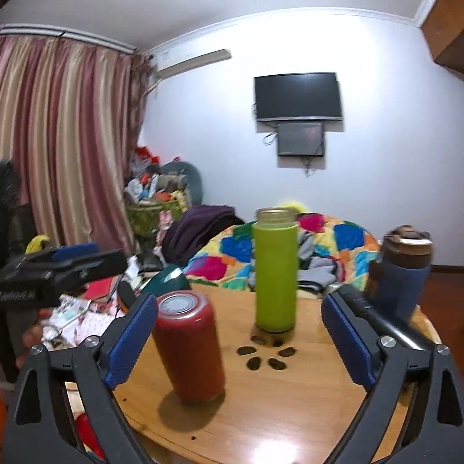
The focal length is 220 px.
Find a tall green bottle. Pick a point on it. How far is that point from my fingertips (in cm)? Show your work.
Where the fingertips would meet: at (239, 297), depth ≈ 12.9 cm
Tall green bottle: at (275, 229), depth ≈ 27.2 cm
Forward = object depth - fingertip depth = 27.2 - 12.9 = 14.3 cm
Right of the fingertips ≈ 4.6 cm
Down from the fingertips ≈ -4.6 cm
Straight-line distance = √(forward² + right² + down²) = √(14.3² + 4.6² + (-4.6)²) = 15.7 cm
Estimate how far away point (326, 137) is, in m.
1.621
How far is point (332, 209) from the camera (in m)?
1.797
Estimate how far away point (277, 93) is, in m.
1.585
